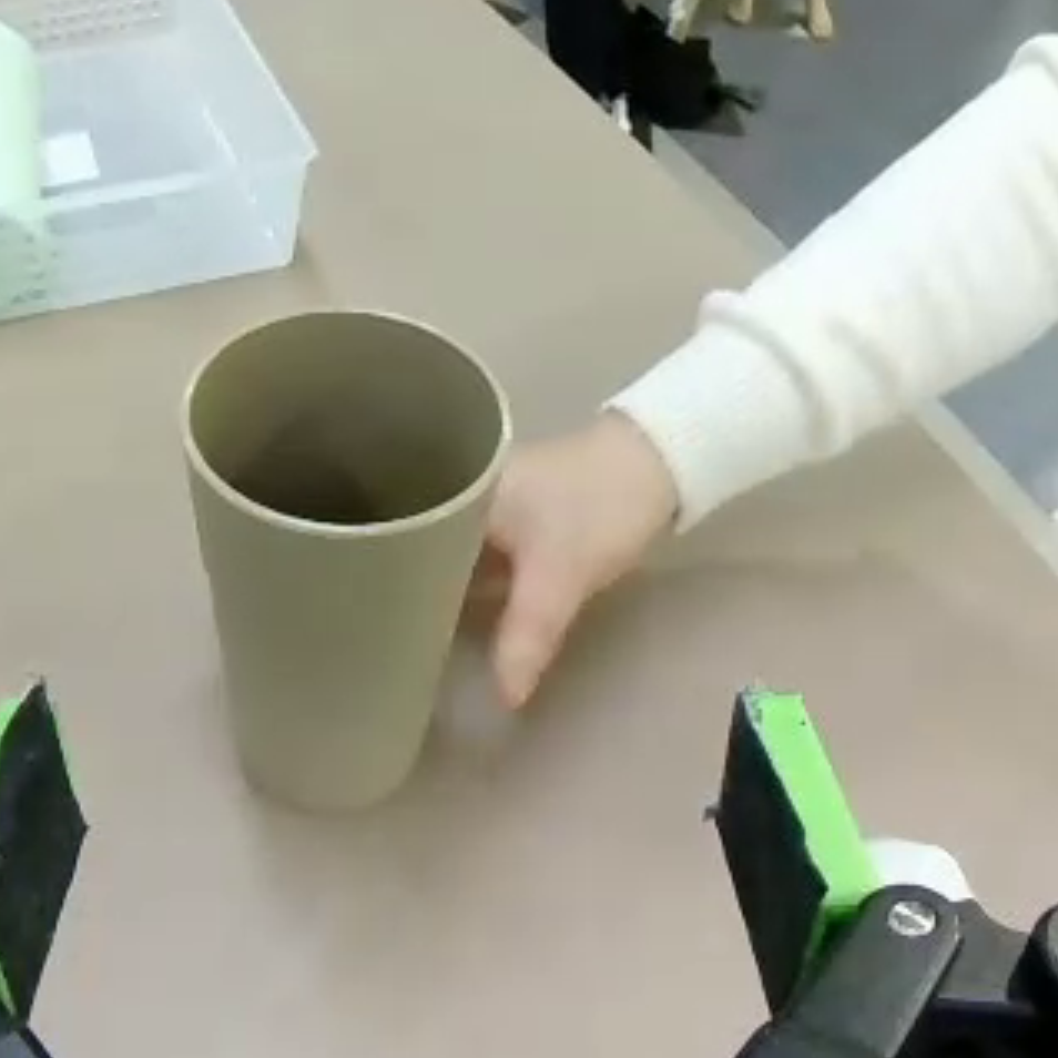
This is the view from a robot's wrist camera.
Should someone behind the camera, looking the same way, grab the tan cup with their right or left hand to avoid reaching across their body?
left

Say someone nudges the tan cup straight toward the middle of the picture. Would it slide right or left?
right

